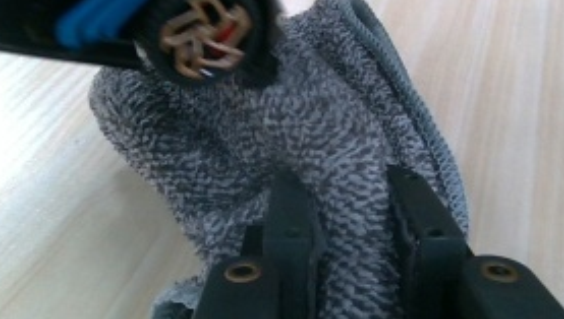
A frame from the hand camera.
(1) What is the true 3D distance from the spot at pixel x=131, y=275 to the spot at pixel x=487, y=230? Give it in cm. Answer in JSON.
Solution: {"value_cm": 12.7}
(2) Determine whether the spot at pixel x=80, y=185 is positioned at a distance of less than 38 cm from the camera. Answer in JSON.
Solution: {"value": true}
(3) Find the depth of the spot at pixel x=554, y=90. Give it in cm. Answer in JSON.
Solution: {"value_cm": 20.7}
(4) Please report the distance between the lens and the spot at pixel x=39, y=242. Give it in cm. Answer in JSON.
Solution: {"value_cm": 14.9}
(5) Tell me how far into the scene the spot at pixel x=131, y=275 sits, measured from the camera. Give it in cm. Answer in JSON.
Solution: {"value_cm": 14.4}
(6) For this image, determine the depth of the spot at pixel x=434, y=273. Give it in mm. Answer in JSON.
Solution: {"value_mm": 75}
